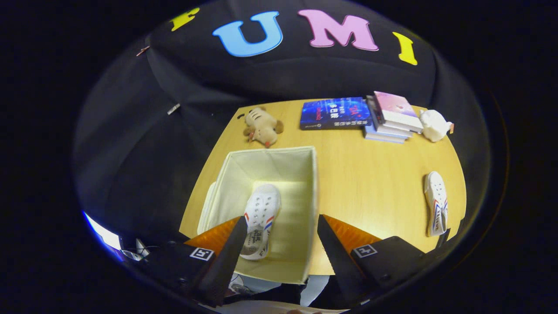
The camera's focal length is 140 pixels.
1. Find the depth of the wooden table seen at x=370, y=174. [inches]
It's about 14.6 in away.
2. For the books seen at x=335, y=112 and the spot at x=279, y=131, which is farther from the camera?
Probably the spot at x=279, y=131.
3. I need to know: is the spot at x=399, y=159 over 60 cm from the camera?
No.
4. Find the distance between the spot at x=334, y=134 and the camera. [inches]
It's about 19.8 in away.
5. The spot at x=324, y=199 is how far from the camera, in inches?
Somewhere near 14.5 in.
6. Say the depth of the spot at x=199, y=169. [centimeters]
I'd say 93.0 cm.
